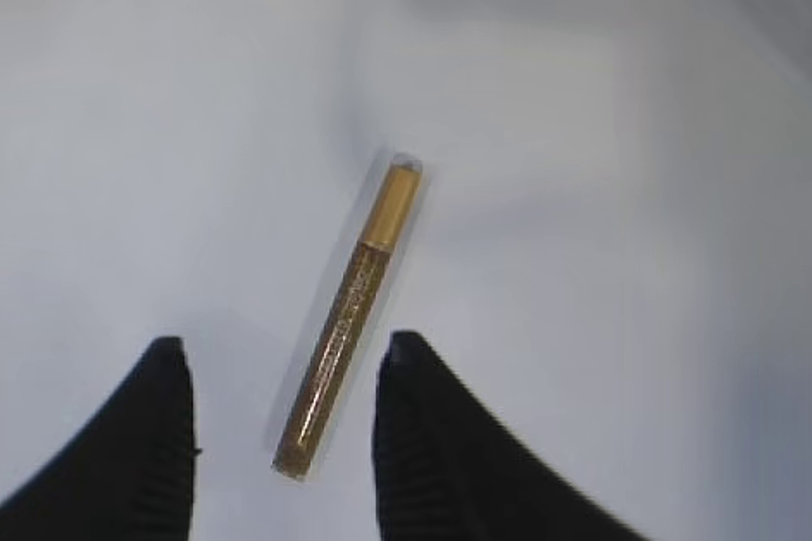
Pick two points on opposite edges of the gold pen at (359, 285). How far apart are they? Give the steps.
Actual span: about 13.3 cm
Edge pixels: (286, 475), (408, 160)
Span in the image = sqrt((408 - 286)^2 + (475 - 160)^2) = 338 px
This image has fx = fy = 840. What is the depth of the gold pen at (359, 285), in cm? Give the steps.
Depth = focal length * actual span / span in the image = 840 * 13.3 / 338 = 33.1 cm
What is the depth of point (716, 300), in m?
0.302
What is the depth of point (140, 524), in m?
0.083
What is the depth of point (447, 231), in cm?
32.5
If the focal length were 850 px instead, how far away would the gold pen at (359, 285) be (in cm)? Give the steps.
Depth = focal length * actual span / span in the image = 850 * 13.3 / 338 = 33.4 cm
